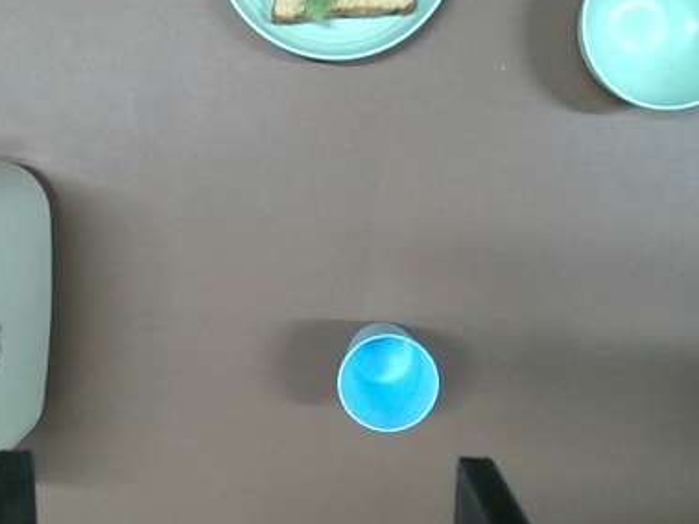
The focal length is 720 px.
The camera is separated from the spot at pixel 141,371 by 63.3cm.
The spot at pixel 393,141 has a depth from the camera of 61.1cm.
The spot at pixel 174,408 lies at roughly 64.0cm from the camera.
Seen from the camera, the spot at pixel 657,39 lies at a depth of 59.7cm.
In this image, the depth of the spot at pixel 323,126 is roughly 60.6cm.
